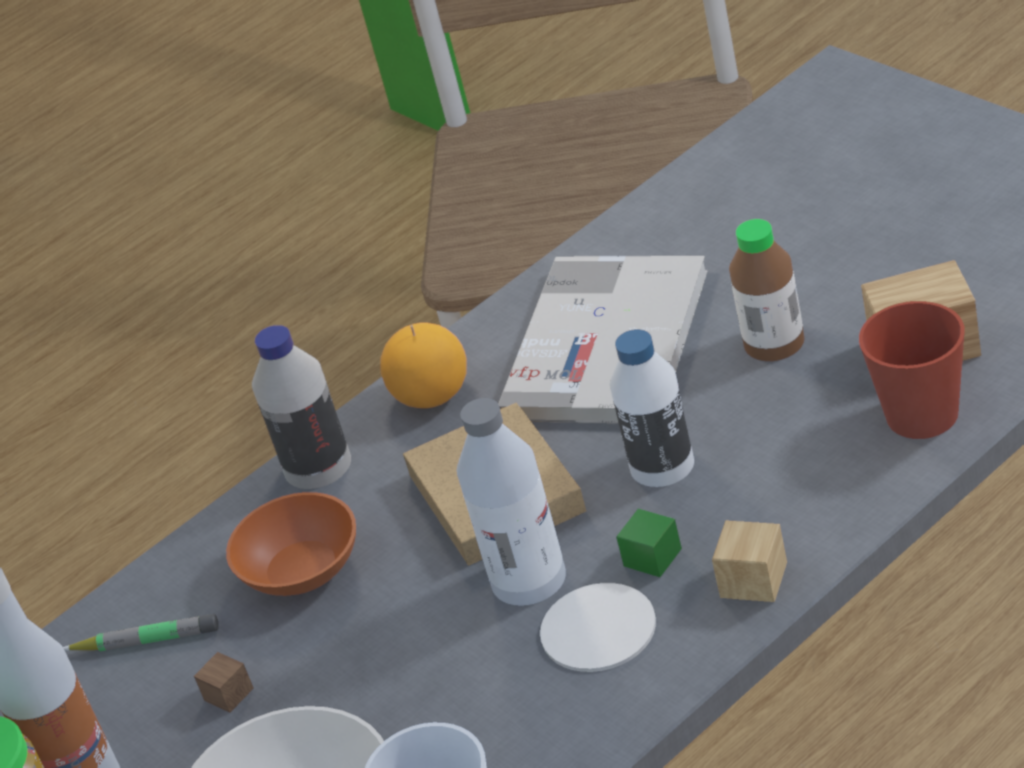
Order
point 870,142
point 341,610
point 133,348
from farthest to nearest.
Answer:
point 133,348
point 870,142
point 341,610

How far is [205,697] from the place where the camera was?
1875 mm

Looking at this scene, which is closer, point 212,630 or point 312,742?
point 312,742

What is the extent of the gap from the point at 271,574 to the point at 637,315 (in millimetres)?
403

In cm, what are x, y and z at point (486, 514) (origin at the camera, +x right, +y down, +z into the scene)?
(-2.0, 10.0, 182.8)

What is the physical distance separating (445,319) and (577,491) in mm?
1124

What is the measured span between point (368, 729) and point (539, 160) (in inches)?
60.80

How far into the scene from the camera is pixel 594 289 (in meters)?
2.151

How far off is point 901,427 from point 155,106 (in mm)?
2736

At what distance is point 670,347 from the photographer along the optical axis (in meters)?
2.065

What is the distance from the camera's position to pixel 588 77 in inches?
165.02

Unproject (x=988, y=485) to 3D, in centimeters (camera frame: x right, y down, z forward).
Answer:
(64.1, 13.7, 320.8)

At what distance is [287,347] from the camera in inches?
77.86

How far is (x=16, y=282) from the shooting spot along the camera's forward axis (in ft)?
13.385

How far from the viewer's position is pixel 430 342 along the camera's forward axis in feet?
6.761

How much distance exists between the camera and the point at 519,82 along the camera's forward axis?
13.867 ft

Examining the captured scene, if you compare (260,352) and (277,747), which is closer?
(277,747)
